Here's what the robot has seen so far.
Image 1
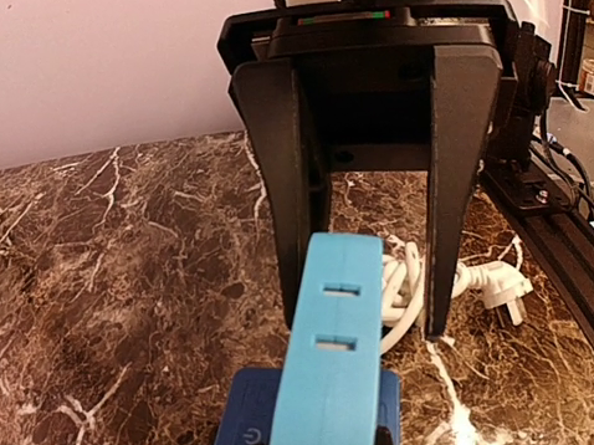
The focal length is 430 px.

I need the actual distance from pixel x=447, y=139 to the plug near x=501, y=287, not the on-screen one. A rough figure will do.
181 millimetres

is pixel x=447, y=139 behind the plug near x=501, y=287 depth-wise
No

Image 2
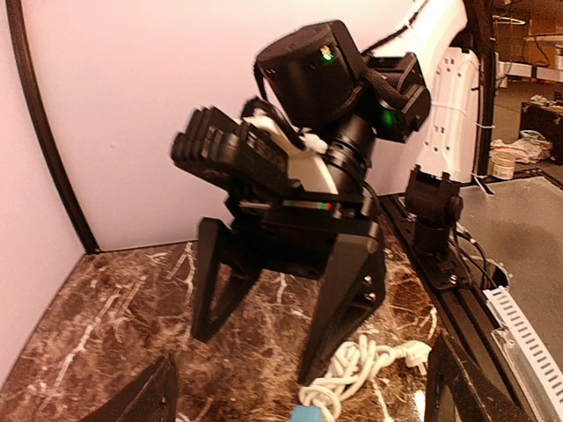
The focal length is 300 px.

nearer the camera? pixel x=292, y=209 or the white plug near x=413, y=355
Pixel x=292, y=209

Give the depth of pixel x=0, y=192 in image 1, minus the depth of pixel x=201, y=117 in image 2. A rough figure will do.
349 millimetres

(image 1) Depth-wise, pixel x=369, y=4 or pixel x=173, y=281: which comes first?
Pixel x=369, y=4

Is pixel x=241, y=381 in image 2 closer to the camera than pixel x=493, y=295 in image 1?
No

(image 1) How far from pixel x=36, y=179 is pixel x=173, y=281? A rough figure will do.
311 millimetres

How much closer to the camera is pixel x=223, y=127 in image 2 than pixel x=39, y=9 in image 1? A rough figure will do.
363 millimetres

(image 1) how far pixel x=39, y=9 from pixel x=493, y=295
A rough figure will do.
642 millimetres

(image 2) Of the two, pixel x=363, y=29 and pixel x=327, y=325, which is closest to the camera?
Pixel x=327, y=325

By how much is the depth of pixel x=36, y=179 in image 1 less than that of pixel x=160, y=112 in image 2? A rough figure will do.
89 millimetres

